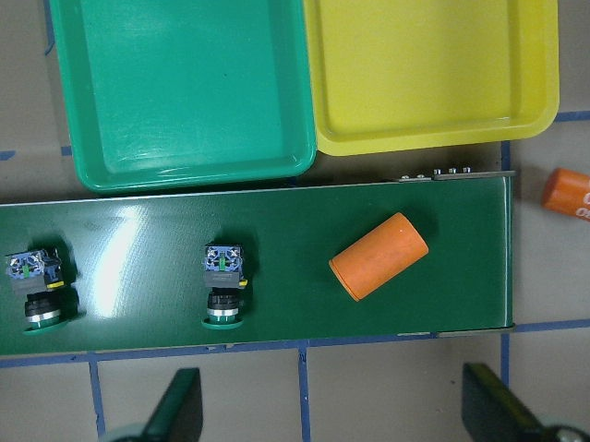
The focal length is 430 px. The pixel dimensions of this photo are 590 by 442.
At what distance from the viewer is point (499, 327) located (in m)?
0.43

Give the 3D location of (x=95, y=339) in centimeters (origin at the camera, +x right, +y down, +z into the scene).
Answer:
(-20.2, 12.0, 43.6)

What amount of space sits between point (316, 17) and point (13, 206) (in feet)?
1.18

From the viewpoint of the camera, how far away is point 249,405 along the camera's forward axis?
1.674 ft

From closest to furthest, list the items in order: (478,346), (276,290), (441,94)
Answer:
(276,290) < (441,94) < (478,346)

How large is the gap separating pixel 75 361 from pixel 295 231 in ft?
1.02

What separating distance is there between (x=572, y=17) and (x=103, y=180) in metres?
0.54

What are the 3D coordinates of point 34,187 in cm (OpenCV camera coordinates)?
(-29.0, -3.7, 47.7)

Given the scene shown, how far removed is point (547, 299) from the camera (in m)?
0.50

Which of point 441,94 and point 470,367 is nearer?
point 470,367

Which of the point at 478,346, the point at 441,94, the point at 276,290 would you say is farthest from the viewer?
the point at 478,346

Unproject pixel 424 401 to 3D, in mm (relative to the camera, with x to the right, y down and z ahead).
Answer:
(155, 217, 511)

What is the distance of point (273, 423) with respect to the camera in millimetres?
513

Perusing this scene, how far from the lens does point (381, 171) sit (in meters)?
0.48

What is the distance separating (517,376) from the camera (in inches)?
19.99

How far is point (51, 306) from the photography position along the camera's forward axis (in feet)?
1.38

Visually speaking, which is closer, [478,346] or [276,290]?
[276,290]

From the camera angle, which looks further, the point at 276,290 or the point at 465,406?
the point at 276,290

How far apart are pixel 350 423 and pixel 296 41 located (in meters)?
0.44

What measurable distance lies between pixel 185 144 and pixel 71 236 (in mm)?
147

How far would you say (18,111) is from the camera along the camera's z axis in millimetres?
466

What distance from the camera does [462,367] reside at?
505 mm

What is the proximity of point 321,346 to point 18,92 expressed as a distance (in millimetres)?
440
